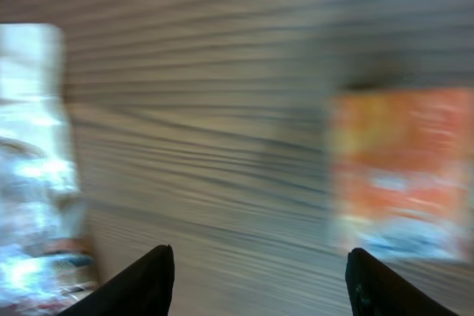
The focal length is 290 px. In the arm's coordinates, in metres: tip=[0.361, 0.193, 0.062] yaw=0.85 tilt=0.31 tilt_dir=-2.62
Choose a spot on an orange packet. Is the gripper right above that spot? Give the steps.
Orange packet: pixel (406, 132)
Spot straight below the gripper: (298, 182)
Gap right in the image ≈ 0.045 m
Gap up in the image ≈ 0.037 m
Image right, in the arm's axes = (cos(yaw), sin(yaw)) = (cos(0.85), sin(0.85)) = (0.660, 0.751)
Image up, in the arm's axes = (-sin(yaw), cos(yaw)) = (-0.751, 0.660)
Move = gap right · image right + gap up · image up = 0.045 · (0.660, 0.751) + 0.037 · (-0.751, 0.660) = (0.002, 0.058) m
Goal = tip + move = (0.361, 0.193) + (0.002, 0.058) = (0.363, 0.251) m
Distance to move = √(0.002² + 0.058²) = 0.058 m
Lined up (within 0.02 m)? 0.058 ≥ 0.02, so no
